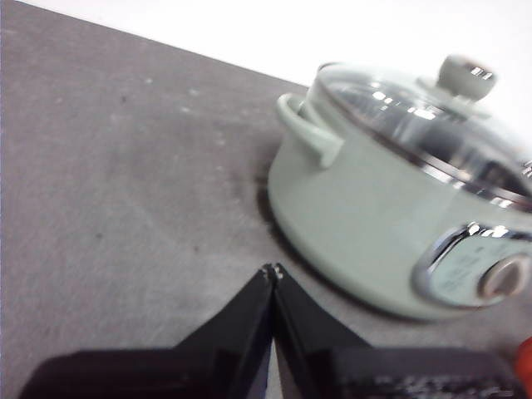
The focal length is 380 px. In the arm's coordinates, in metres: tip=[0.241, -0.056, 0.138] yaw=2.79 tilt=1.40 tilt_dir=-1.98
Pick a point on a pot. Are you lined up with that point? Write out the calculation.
Pot: pixel (374, 233)
Where the gripper would land if lowered vertically: below the image
Error right in the image ≈ 0.096 m
Error up in the image ≈ 0.127 m
Image right, in the arm's axes = (cos(yaw), sin(yaw)) = (cos(2.79), sin(2.79)) = (-0.939, 0.344)
Image up, in the arm's axes = (-sin(yaw), cos(yaw)) = (-0.344, -0.939)
Move = error right × image right + error up × image up = 0.096 × (-0.939, 0.344) + 0.127 × (-0.344, -0.939) = (-0.134, -0.086) m
Target = tip + move = (0.241, -0.056) + (-0.134, -0.086) = (0.107, -0.142) m
Length of the move = √((-0.134)² + (-0.086)²) = 0.159 m
Lined up (within 0.02 m)? 0.159 ≥ 0.02, so no
